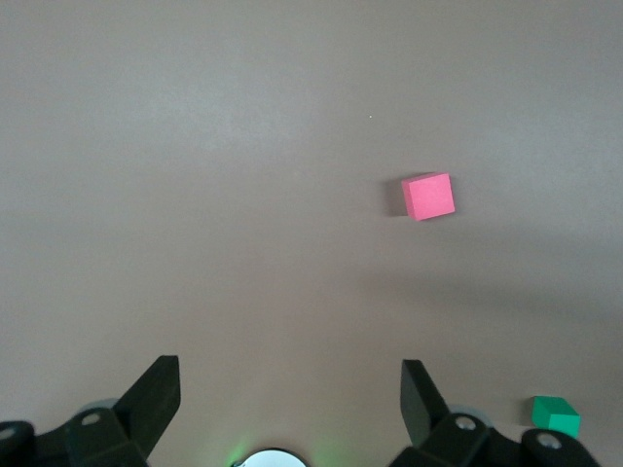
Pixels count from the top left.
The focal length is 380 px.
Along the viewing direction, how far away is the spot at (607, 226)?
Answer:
61.0 centimeters
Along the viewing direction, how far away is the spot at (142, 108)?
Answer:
61.5 centimeters
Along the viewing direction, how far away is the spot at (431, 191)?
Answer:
55.9 centimeters
